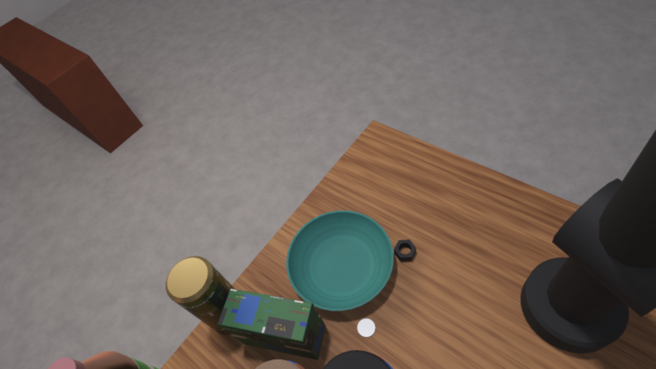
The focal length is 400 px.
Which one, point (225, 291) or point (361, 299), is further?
point (361, 299)

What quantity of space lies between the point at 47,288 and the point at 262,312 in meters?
1.63

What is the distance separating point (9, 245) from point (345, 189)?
1.89 meters

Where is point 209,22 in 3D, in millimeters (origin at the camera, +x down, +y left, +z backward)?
(-1051, 766, -2601)

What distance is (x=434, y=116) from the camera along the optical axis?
1.83 metres

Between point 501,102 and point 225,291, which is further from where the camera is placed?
point 501,102

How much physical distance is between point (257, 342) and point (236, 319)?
0.187ft

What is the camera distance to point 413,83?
1978 millimetres

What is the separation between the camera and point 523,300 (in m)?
0.47

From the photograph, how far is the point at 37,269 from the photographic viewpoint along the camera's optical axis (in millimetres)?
1700

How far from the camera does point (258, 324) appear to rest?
0.43 meters

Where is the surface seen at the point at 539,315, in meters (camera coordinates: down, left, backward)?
(0.145, -0.234, -0.442)

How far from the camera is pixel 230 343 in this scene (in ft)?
1.69

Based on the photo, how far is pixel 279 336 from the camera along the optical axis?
421 millimetres

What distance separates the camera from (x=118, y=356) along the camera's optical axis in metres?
0.40

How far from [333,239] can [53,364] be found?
34.1 cm

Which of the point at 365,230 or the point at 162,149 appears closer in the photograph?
the point at 365,230
